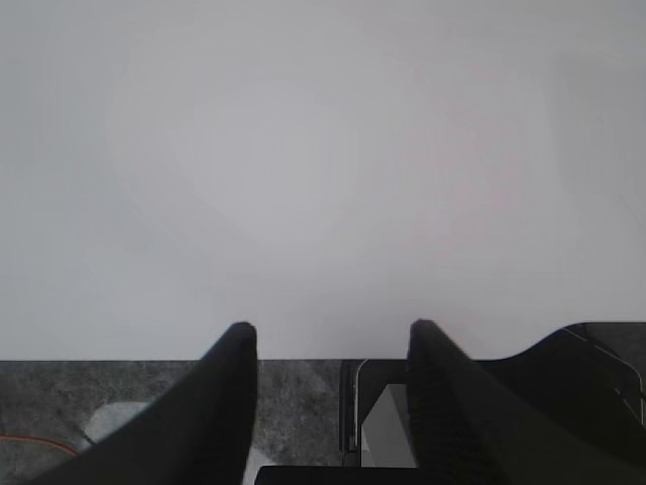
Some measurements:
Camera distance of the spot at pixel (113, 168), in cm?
Approximately 33.0 cm.

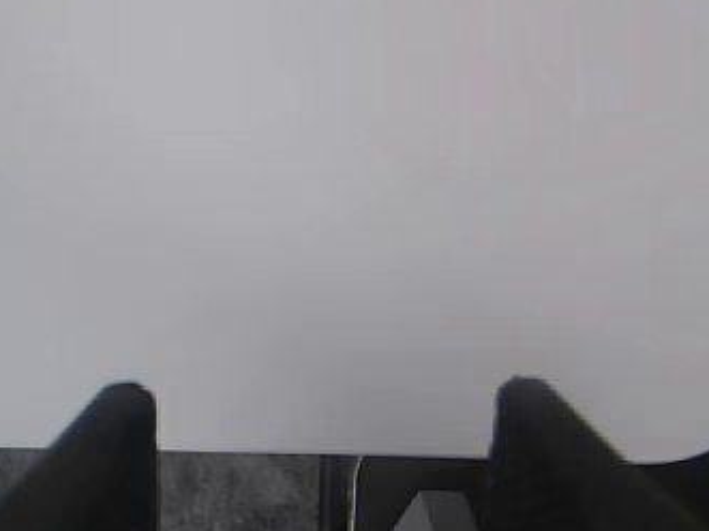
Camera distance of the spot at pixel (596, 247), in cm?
Approximately 32.8 cm.

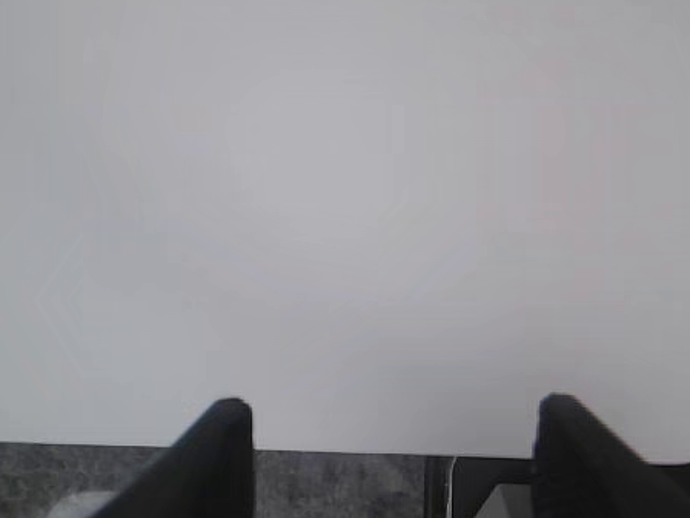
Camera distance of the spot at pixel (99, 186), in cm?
Approximately 33.7 cm.

